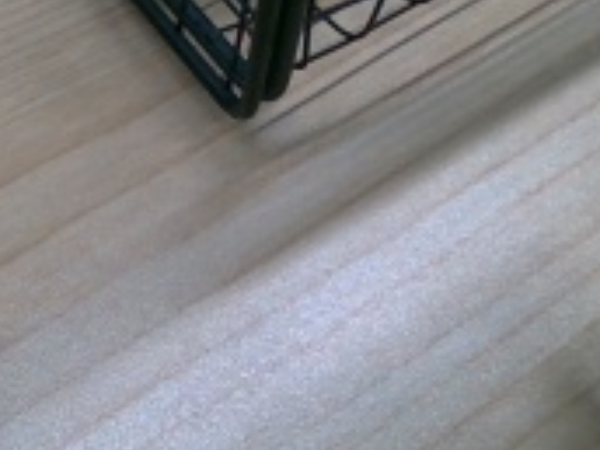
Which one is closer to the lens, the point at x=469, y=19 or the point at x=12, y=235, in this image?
That's the point at x=12, y=235.
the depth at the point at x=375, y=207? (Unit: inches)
Around 4.5 inches.
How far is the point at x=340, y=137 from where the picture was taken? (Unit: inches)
That's 4.7 inches.
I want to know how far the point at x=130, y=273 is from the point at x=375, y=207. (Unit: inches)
Around 1.5 inches.
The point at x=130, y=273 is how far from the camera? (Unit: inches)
4.1 inches from the camera.
